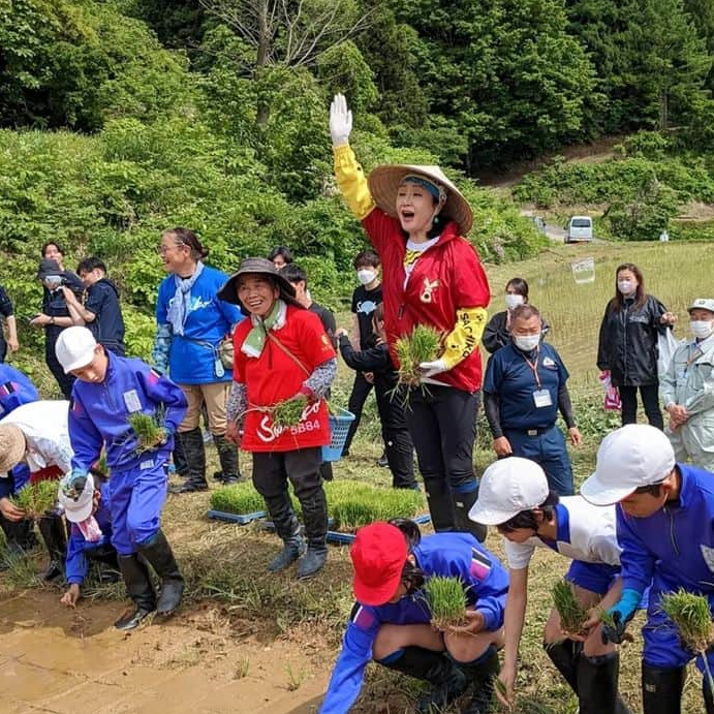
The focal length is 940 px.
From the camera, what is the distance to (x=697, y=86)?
43.2 m

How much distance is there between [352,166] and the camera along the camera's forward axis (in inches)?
190

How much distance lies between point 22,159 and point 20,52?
6311 mm

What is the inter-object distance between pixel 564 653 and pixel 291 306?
2.54 m

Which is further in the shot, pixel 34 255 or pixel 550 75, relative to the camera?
pixel 550 75

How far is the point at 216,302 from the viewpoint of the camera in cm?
678

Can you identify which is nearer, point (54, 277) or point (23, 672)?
point (23, 672)

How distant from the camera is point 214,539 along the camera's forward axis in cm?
622

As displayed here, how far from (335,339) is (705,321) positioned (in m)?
2.88

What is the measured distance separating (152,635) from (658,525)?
3.18 metres

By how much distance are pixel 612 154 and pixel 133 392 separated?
40532 mm

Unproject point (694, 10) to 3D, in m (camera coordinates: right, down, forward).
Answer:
(16.74, -17.14, 46.30)

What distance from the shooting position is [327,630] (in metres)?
4.91

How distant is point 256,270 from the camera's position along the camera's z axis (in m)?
5.11

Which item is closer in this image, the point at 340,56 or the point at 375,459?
the point at 375,459

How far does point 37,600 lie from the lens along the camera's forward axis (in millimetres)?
5824

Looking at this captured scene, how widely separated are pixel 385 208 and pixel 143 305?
34.1ft

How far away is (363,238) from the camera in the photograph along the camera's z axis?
2078 cm

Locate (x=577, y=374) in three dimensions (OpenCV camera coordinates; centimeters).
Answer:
(283, 23, 1196)

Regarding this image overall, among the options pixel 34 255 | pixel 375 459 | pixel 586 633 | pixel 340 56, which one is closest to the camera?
pixel 586 633

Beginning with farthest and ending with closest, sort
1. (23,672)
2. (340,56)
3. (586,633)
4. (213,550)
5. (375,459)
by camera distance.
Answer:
(340,56)
(375,459)
(213,550)
(23,672)
(586,633)

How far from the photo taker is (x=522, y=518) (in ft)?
10.6

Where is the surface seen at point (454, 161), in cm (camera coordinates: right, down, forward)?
(386, -772, 3741)
